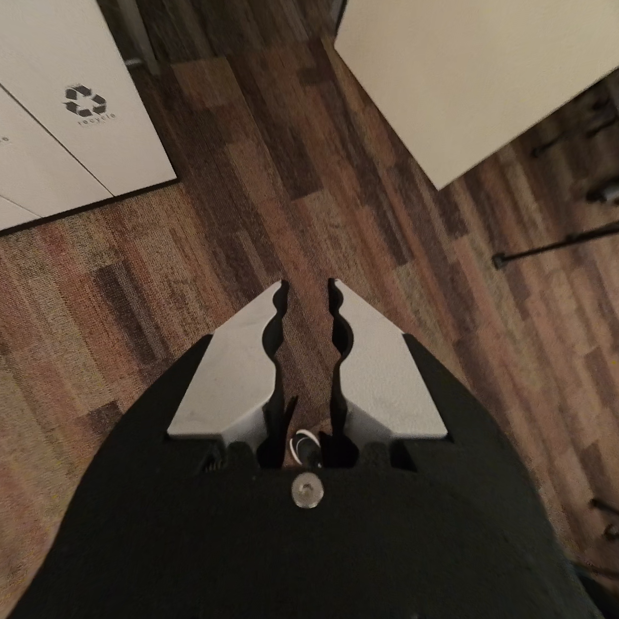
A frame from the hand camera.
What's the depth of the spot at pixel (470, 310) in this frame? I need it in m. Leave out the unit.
1.46
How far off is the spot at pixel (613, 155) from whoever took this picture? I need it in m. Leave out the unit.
1.81
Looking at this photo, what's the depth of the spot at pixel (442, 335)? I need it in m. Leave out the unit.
1.40
